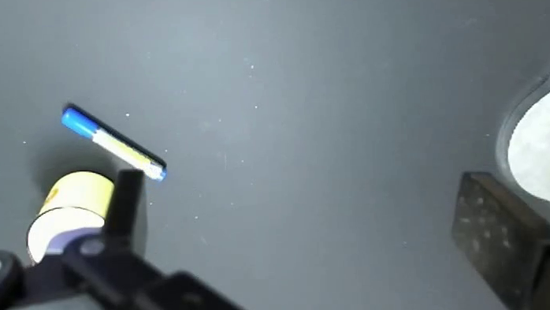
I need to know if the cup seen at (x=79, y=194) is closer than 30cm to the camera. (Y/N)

N

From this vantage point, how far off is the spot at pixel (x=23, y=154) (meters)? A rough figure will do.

approximately 0.62m

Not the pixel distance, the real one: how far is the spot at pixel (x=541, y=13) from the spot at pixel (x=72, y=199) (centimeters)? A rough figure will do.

approximately 52cm

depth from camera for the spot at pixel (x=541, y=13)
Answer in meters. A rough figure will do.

approximately 0.63m

